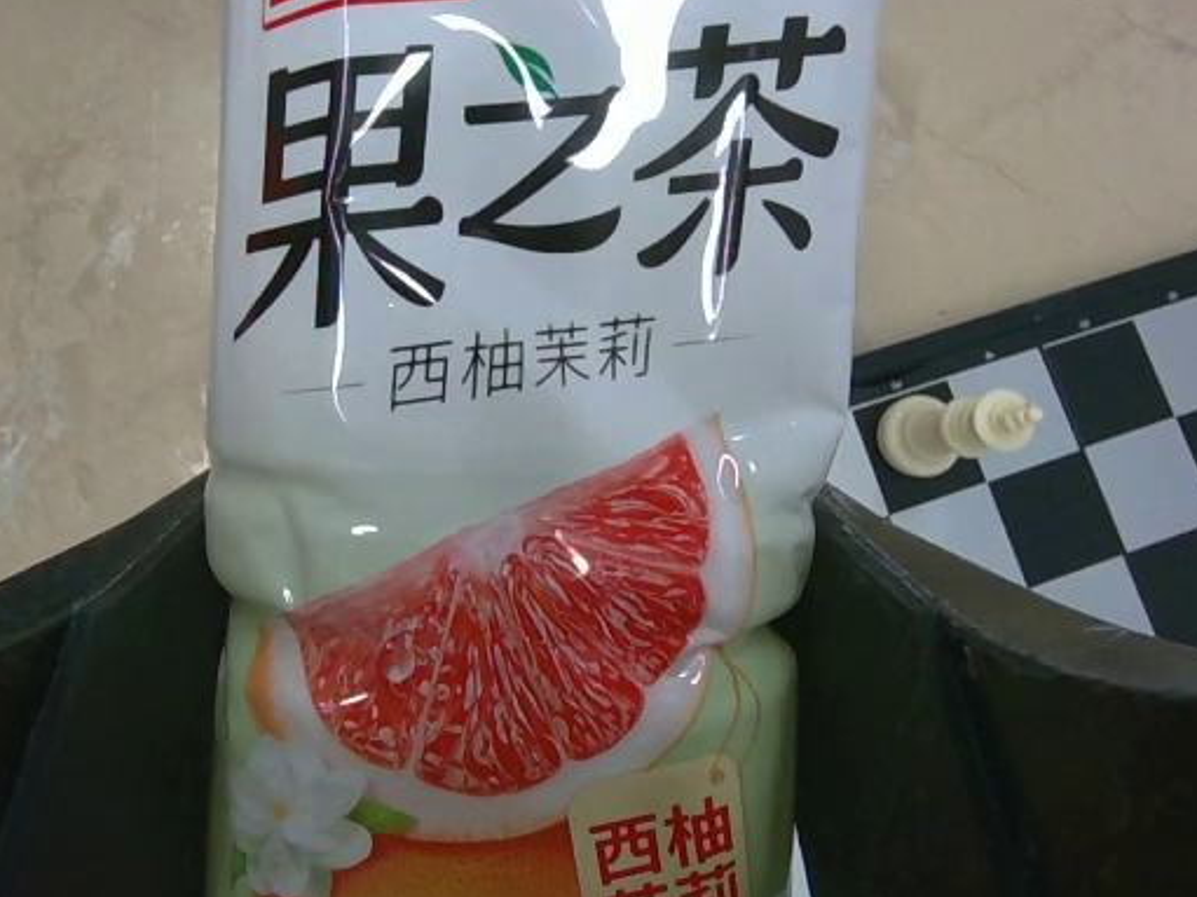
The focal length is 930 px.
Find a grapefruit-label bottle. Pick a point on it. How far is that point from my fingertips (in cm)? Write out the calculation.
Where the fingertips would meet: pixel (508, 472), depth: about 14.9 cm
Grapefruit-label bottle: pixel (549, 64), depth: about 9.1 cm
Ahead = object depth - fingertip depth = 9.1 - 14.9 = -5.8 cm
Right of the fingertips: about 0.5 cm
Down from the fingertips: about -4.7 cm
Straight-line distance = sqrt(ahead^2 + right^2 + down^2) = sqrt((-5.8)^2 + 0.5^2 + (-4.7)^2) = 7.5 cm
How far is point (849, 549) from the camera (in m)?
0.101
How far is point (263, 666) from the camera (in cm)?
9.5
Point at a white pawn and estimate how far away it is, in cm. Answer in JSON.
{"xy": [928, 434], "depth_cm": 27.8}
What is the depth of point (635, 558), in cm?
9.5
